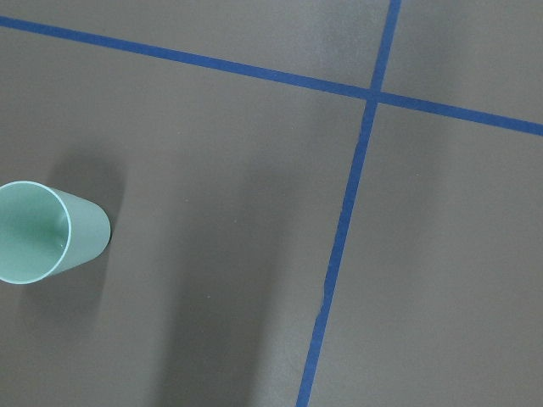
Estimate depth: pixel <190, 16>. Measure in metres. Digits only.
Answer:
0.377
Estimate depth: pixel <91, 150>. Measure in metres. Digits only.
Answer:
0.377
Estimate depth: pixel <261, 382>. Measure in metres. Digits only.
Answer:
0.351
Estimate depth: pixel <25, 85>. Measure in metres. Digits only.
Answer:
0.387
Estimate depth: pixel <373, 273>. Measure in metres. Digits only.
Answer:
0.349
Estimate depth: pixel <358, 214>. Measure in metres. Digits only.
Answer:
0.353
